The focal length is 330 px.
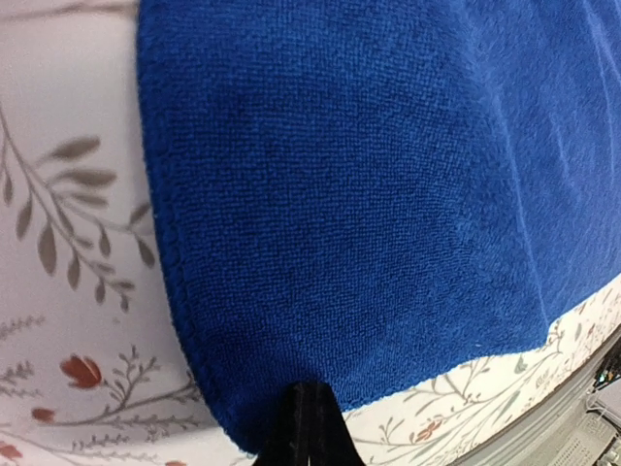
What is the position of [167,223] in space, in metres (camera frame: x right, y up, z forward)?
(-0.029, 0.001, 0.064)

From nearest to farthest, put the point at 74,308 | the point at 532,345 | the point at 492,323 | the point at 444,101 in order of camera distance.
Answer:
the point at 74,308 → the point at 444,101 → the point at 492,323 → the point at 532,345

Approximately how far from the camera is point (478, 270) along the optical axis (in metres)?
0.106

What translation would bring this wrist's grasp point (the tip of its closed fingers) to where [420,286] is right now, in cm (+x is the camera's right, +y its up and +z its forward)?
(3.5, 3.4, 0.3)

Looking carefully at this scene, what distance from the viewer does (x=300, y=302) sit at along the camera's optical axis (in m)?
0.081

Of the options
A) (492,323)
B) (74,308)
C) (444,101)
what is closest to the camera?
(74,308)

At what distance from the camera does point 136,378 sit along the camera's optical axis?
7.3 centimetres

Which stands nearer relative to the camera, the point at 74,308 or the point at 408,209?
the point at 74,308

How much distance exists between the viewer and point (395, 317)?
0.316 ft

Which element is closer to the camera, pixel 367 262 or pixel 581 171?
pixel 367 262

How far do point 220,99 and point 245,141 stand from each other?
10mm

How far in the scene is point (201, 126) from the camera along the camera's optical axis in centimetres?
6.2

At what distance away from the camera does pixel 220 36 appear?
5.7cm

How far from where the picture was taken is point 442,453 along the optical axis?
0.542 ft

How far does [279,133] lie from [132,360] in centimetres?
6.6

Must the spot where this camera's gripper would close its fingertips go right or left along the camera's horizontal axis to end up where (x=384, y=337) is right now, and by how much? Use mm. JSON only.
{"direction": "right", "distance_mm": 24}

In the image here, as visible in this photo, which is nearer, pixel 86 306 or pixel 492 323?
pixel 86 306

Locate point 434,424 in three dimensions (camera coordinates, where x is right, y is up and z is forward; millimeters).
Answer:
(65, -101, 141)

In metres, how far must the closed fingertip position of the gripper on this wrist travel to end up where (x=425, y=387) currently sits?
0.059

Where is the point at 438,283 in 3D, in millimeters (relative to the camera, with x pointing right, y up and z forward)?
(42, -18, 100)

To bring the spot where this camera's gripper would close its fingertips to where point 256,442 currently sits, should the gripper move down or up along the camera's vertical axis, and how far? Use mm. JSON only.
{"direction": "down", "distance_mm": 17}

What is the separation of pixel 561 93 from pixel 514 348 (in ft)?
0.407

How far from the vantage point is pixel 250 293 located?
7.6cm

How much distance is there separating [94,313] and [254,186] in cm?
4.8

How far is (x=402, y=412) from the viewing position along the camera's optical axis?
0.402 ft

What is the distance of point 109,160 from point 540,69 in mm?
143

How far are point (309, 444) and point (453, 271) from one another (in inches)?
2.75
